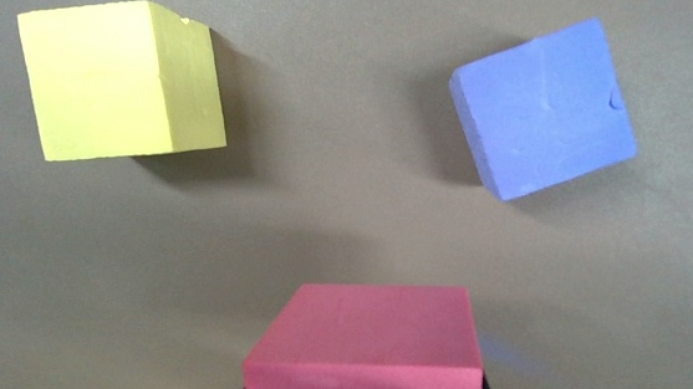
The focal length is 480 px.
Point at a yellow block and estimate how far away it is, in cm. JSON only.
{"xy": [122, 72], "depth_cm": 20.1}
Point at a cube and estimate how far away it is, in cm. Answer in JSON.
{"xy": [540, 106], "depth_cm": 19.6}
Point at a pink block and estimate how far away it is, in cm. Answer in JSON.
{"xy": [363, 373], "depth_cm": 11.6}
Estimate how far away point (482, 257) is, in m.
0.269
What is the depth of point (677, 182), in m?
0.256
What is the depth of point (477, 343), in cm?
12.9
